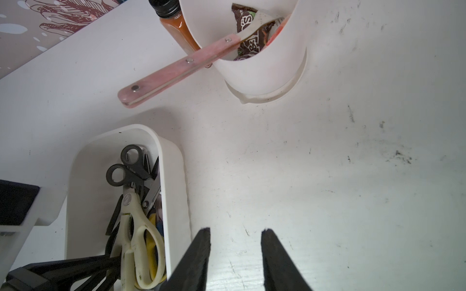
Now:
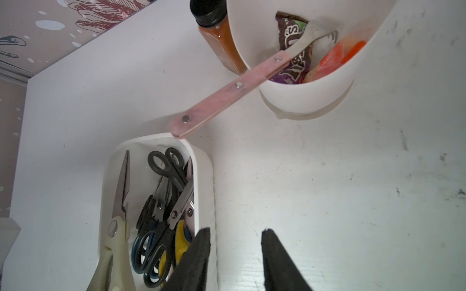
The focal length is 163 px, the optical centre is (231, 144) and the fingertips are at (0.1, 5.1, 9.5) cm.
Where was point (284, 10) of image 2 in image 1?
[239, 3]
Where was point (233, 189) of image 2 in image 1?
[205, 176]
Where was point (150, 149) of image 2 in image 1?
[117, 147]
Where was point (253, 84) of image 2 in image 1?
[203, 60]
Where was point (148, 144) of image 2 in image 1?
[115, 140]
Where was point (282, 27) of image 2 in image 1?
[238, 17]
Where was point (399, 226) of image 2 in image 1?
[351, 190]
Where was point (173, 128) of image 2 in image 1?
[123, 96]
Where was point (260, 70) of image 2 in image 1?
[210, 49]
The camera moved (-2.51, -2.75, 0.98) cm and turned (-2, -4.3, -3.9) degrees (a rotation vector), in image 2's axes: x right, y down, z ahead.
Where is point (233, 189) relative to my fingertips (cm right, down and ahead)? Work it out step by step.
Match in image 1: (205, 176)
Lens distortion: small
With the camera's turn undone = (205, 176) rotated by (2, 4.3, 3.9) degrees = (216, 168)
Shift in y = 168 - 189 = -21 px
Pixels from centre = 168 - 144 = 24 px
Depth = (focal length * move down - pixels from centre * move ahead) / shift = (163 * (-2.75) - 24 * 0.98) / (-21) = (-448.25 - 23.52) / (-21) = -471.77 / (-21) = 22.5 cm
Right of the camera ~ 0.2 cm
Down from the camera ~ 5.8 cm
From the fingertips = (right, down, depth) - fingertips = (0.2, 5.8, 22.5) - (0.1, 5.1, 9.5) = (0.1, 0.7, 13.0) cm
Between the fingers? no
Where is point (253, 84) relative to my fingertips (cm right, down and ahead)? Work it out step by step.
Match in image 1: (203, 60)
Lens distortion: small
With the camera's turn undone = (203, 60) rotated by (2, 4.3, 3.9) degrees = (221, 52)
Shift in x = 221 - 253 = -32 px
Pixels from centre = 221 - 231 = -10 px
Depth = (focal length * move right - pixels from centre * move ahead) / shift = (163 * (-2.51) - (-10) * 0.98) / (-32) = (-409.13 - (-9.8)) / (-32) = -399.33 / (-32) = 12.5 cm
Right of the camera ~ 1.7 cm
Down from the camera ~ -4.3 cm
From the fingertips = (right, down, depth) - fingertips = (1.7, -4.3, 12.5) - (0.1, 5.1, 9.5) = (1.6, -9.4, 3.0) cm
Between the fingers? no
